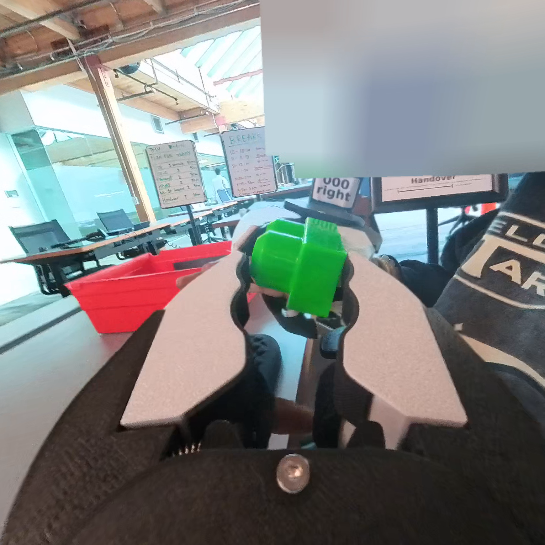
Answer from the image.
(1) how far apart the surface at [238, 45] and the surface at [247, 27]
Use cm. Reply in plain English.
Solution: The segment joining the surface at [238, 45] and the surface at [247, 27] has a length of 137.8 centimetres.
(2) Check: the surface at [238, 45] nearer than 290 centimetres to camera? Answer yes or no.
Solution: No.
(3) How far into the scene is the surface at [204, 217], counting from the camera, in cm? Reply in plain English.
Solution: Along the camera's viewing axis, the surface at [204, 217] is 436.5 centimetres out.
